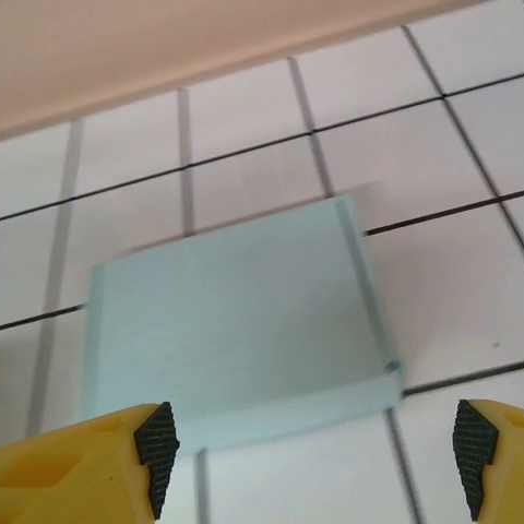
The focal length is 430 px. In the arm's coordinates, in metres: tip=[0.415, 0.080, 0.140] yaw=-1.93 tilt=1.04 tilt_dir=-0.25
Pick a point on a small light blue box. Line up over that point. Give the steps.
Small light blue box: at (247, 324)
Spot straight below the gripper: (365, 486)
Error right in the image ≈ -0.047 m
Error up in the image ≈ 0.067 m
Image right, in the arm's axes = (cos(yaw), sin(yaw)) = (cos(-1.93), sin(-1.93)) = (-0.352, -0.936)
Image up, in the arm's axes = (-sin(yaw), cos(yaw)) = (0.936, -0.352)
Move = error right × image right + error up × image up = -0.047 × (-0.352, -0.936) + 0.067 × (0.936, -0.352) = (0.079, 0.020) m
Goal = tip + move = (0.415, 0.080) + (0.079, 0.020) = (0.494, 0.100) m
Length of the move = √(0.079² + 0.020²) = 0.081 m
Lined up before moving (within 0.02 m)? 0.081 ≥ 0.02, so no
